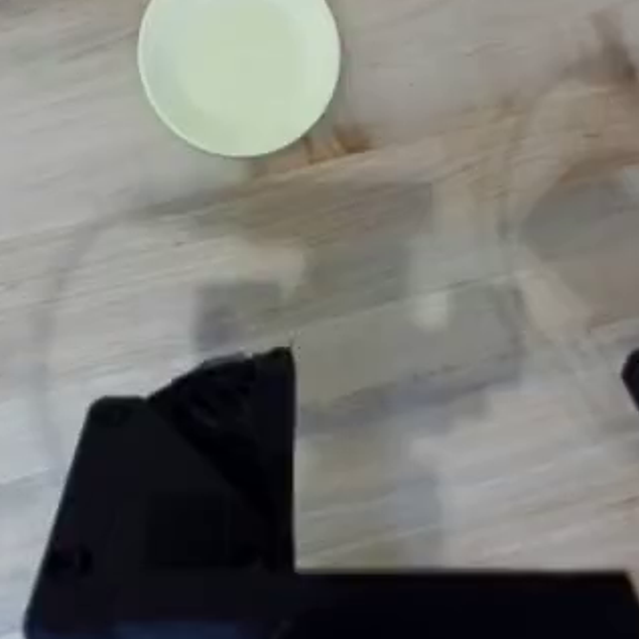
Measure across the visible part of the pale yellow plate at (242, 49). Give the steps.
Actual size: about 11.7 cm
Edge pixels: (138, 54), (341, 54)
Size in the image = 341 - 138 = 203 px
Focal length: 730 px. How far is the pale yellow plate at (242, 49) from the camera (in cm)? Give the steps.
Depth = focal length * actual size / size in the image = 730 * 11.7 / 203 = 42.1 cm
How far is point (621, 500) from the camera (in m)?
0.460
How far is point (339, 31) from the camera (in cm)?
42.8
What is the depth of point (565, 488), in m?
0.457
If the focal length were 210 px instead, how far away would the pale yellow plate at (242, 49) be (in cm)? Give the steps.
Depth = focal length * actual size / size in the image = 210 * 11.7 / 203 = 12.1 cm
